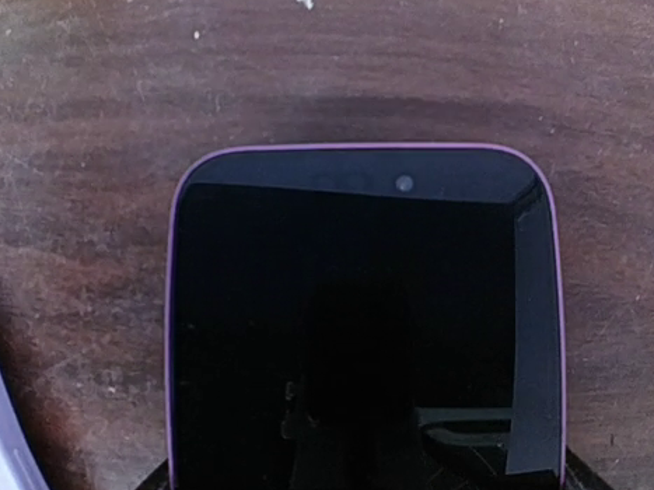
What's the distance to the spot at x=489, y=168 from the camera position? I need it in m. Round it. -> 0.09 m
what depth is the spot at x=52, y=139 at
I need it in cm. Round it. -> 12 cm
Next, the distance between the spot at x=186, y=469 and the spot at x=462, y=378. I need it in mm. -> 54 mm
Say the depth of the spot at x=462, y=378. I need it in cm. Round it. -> 8 cm
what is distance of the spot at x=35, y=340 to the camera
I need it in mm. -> 110 mm
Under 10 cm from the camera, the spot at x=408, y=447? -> yes
